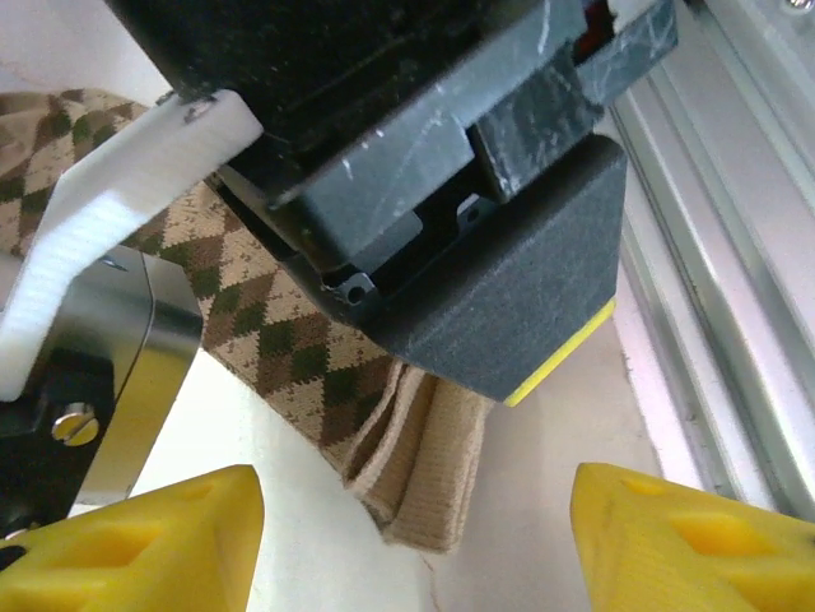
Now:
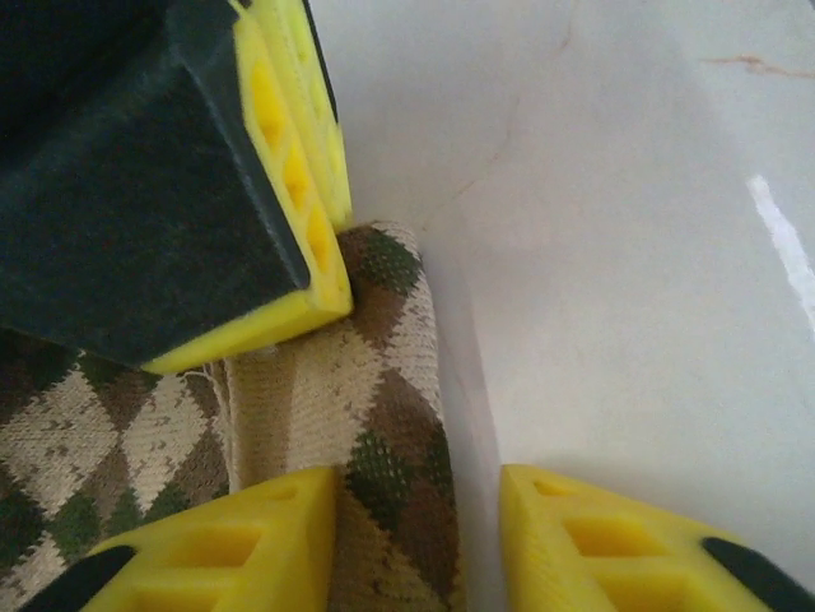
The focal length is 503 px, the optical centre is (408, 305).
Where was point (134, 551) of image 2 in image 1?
on the gripper
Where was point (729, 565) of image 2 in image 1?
on the gripper
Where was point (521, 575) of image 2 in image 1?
on the gripper
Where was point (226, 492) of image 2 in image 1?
on the gripper
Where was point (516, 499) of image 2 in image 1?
on the gripper
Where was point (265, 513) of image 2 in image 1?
on the gripper
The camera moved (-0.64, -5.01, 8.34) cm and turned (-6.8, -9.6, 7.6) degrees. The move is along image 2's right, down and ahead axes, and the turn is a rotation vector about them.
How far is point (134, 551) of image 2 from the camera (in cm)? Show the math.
Match in image 1: it moves with the camera, so can't triangulate
Estimated depth ≈ 6.3 cm
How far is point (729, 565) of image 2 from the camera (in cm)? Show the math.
Match in image 1: it moves with the camera, so can't triangulate
Estimated depth ≈ 5.8 cm
